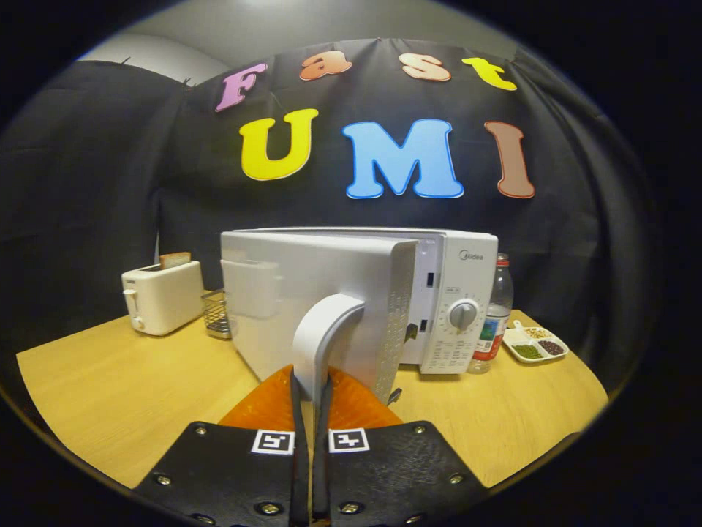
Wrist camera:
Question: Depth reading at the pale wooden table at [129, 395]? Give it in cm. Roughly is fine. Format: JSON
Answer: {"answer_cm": 18}

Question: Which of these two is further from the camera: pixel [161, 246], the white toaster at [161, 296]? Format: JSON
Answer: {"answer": "pixel [161, 246]"}

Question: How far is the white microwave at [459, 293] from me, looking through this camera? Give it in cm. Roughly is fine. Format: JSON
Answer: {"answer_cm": 28}

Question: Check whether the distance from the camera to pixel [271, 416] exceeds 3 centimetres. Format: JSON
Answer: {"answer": true}

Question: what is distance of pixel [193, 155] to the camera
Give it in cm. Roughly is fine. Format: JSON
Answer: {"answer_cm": 76}

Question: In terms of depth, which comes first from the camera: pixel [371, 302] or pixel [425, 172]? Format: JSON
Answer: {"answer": "pixel [371, 302]"}

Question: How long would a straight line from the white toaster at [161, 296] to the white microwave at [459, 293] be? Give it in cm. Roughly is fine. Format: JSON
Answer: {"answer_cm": 56}

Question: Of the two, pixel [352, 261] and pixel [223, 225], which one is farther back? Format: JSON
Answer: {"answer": "pixel [223, 225]"}

